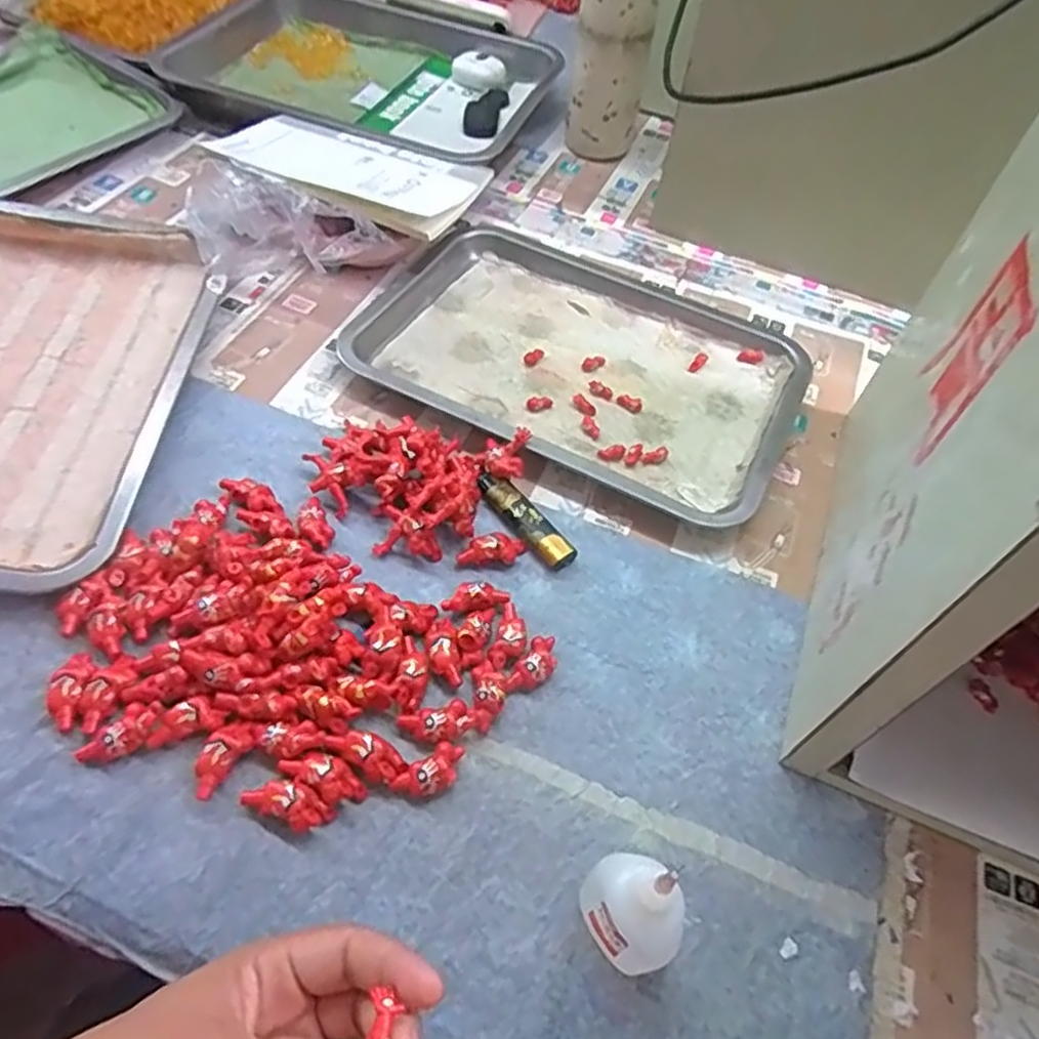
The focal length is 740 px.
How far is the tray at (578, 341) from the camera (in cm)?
55.9
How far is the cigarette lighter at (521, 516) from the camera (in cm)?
46.2
